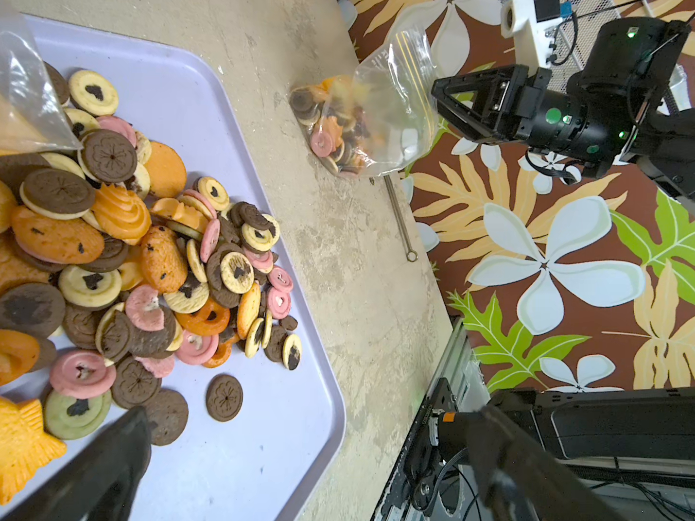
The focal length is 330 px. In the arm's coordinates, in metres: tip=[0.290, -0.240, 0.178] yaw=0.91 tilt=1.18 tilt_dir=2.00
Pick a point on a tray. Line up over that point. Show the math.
Tray: at (232, 480)
Going straight down, the gripper lands at: (103, 428)
Offset right in the picture ≈ 0.096 m
Offset up in the picture ≈ -0.032 m
Picture right, in the arm's axes = (cos(yaw), sin(yaw)) = (cos(0.91), sin(0.91)) = (0.614, 0.790)
Picture up, in the arm's axes = (-sin(yaw), cos(yaw)) = (-0.790, 0.614)
Move = offset right × picture right + offset up × picture up = 0.096 × (0.614, 0.790) + (-0.032) × (-0.790, 0.614) = (0.084, 0.056) m
Target = tip + move = (0.290, -0.240) + (0.084, 0.056) = (0.374, -0.184) m
Distance to move = √(0.084² + 0.056²) = 0.101 m
Lined up to begin with (within 0.02 m)? 0.101 ≥ 0.02, so no
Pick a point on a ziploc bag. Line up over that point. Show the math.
Ziploc bag: at (368, 116)
Going straight down, the gripper lands at: (103, 428)
Offset right in the picture ≈ 0.195 m
Offset up in the picture ≈ 0.335 m
Picture right, in the arm's axes = (cos(yaw), sin(yaw)) = (cos(0.91), sin(0.91)) = (0.614, 0.790)
Picture up, in the arm's axes = (-sin(yaw), cos(yaw)) = (-0.790, 0.614)
Move = offset right × picture right + offset up × picture up = 0.195 × (0.614, 0.790) + 0.335 × (-0.790, 0.614) = (-0.145, 0.360) m
Target = tip + move = (0.290, -0.240) + (-0.145, 0.360) = (0.145, 0.120) m
Distance to move = √((-0.145)² + 0.360²) = 0.388 m
Lined up to begin with (within 0.02 m)? 0.388 ≥ 0.02, so no
